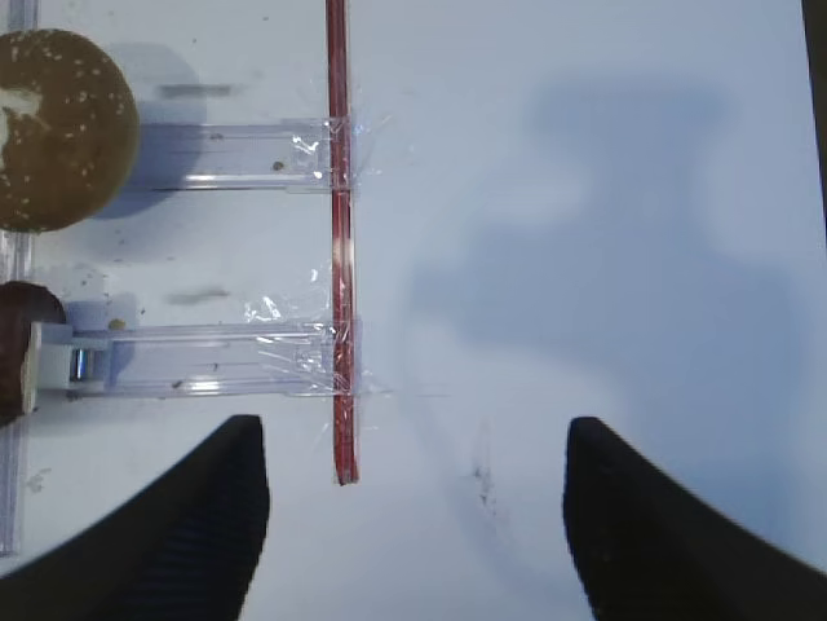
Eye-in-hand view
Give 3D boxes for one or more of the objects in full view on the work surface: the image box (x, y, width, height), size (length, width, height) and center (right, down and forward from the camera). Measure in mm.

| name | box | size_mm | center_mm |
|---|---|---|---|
| clear plastic rail | [23, 322, 319, 88] | [128, 37, 48] | [-104, 24, 303] |

